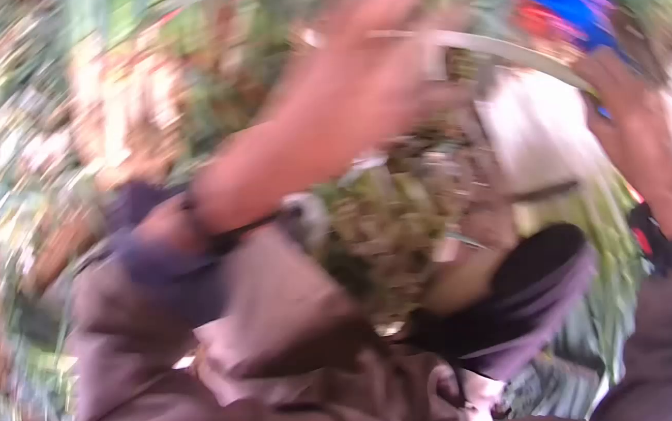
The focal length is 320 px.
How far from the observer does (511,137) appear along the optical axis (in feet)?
2.04

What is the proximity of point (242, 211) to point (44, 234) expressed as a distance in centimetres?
110.3

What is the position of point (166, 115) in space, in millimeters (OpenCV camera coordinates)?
(-434, -242, 711)

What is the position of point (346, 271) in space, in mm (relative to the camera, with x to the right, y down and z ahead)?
(23, 118, 611)

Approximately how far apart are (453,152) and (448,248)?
26.3 centimetres

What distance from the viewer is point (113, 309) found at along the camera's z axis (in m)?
0.20

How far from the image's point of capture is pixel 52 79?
74.4 centimetres

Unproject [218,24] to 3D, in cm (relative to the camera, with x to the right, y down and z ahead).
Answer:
(-32.6, -54.0, 76.5)

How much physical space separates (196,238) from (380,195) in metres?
0.46

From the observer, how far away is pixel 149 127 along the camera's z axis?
68.8 cm

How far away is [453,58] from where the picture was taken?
2.926ft

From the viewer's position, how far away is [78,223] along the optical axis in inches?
31.23

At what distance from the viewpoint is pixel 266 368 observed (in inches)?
15.02

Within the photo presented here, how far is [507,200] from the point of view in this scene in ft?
2.18

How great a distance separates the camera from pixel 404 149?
0.84 m

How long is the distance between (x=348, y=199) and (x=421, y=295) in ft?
0.86
